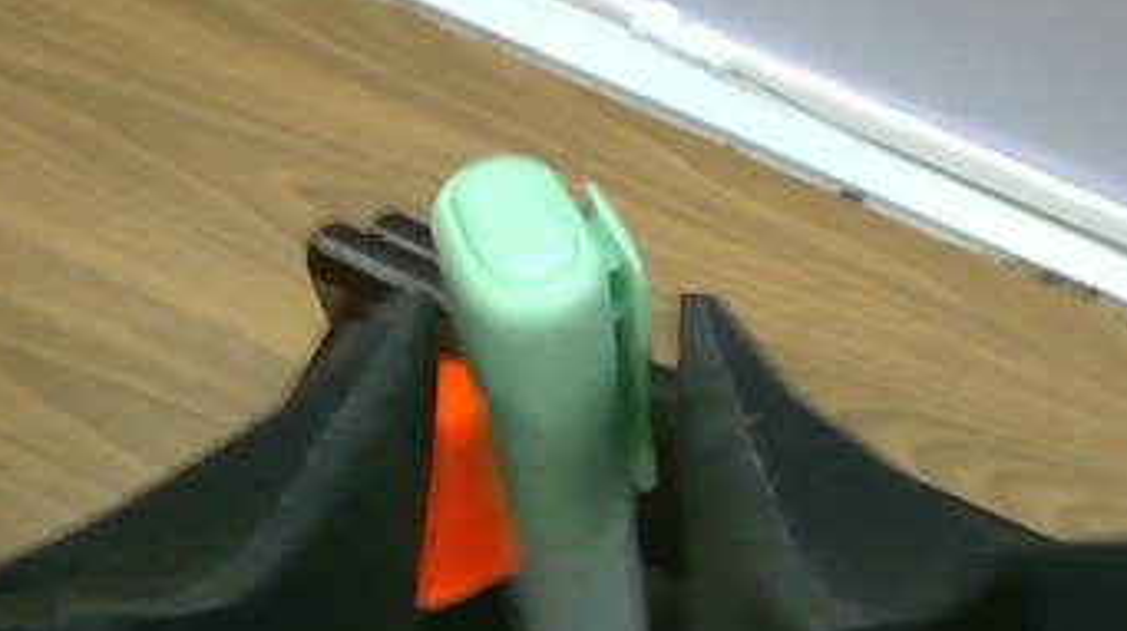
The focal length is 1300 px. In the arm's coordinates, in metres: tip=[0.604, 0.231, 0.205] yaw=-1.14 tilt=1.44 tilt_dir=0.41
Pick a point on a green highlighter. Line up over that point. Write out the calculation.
Green highlighter: pixel (520, 265)
Spot straight below the gripper: (554, 326)
Offset right in the image ≈ -0.004 m
Offset up in the image ≈ -0.002 m
Image right, in the arm's axes = (cos(yaw), sin(yaw)) = (cos(-1.14), sin(-1.14)) = (0.418, -0.909)
Image up, in the arm's axes = (-sin(yaw), cos(yaw)) = (0.909, 0.418)
Move = offset right × image right + offset up × image up = -0.004 × (0.418, -0.909) + (-0.002) × (0.909, 0.418) = (-0.003, 0.003) m
New position = tip + move = (0.604, 0.231) + (-0.003, 0.003) = (0.601, 0.234) m
Distance to move = √((-0.003)² + 0.003²) = 0.004 m
Already lined up (within 0.02 m)? 0.004 < 0.02, so yes
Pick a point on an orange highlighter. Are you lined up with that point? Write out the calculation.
Orange highlighter: pixel (467, 480)
Spot straight below the gripper: (554, 326)
Offset right in the image ≈ -0.009 m
Offset up in the image ≈ -0.015 m
Image right, in the arm's axes = (cos(yaw), sin(yaw)) = (cos(-1.14), sin(-1.14)) = (0.418, -0.909)
Image up, in the arm's axes = (-sin(yaw), cos(yaw)) = (0.909, 0.418)
Move = offset right × image right + offset up × image up = -0.009 × (0.418, -0.909) + (-0.015) × (0.909, 0.418) = (-0.017, 0.002) m
New position = tip + move = (0.604, 0.231) + (-0.017, 0.002) = (0.587, 0.233) m
Distance to move = √((-0.017)² + 0.002²) = 0.017 m
Lined up (within 0.02 m)? 0.017 < 0.02, so yes
